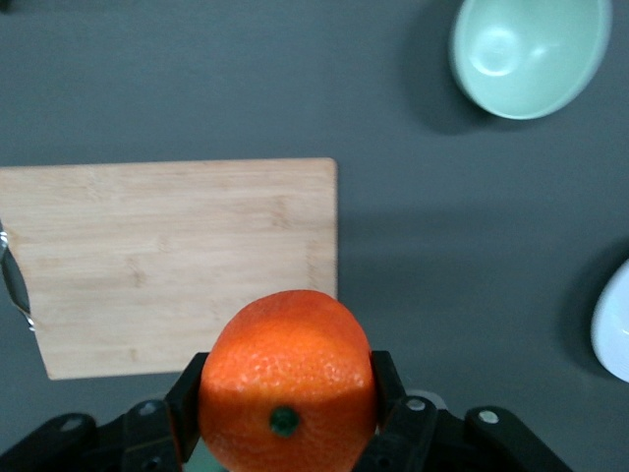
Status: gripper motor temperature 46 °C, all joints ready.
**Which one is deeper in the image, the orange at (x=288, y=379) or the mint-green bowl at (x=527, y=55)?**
mint-green bowl

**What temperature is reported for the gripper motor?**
The gripper motor temperature is reported as 46 °C.

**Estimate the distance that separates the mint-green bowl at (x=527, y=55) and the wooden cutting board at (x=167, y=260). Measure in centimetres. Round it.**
42

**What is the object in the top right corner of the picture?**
It is a bowl.

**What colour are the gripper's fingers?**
The gripper's fingers are black.

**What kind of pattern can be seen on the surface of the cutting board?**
Light wood grain

